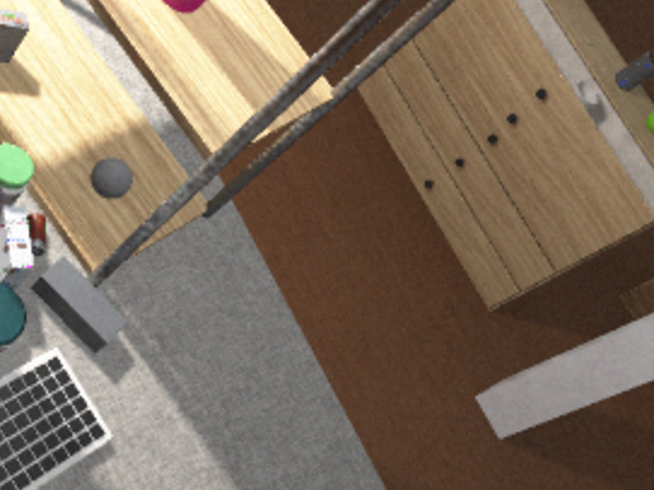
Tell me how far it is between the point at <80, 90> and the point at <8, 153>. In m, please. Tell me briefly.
roughly 0.25 meters
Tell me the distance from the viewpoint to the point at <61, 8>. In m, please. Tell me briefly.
The depth is 1.38 meters.
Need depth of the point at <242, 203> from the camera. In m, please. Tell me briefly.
2.64 meters from the camera.
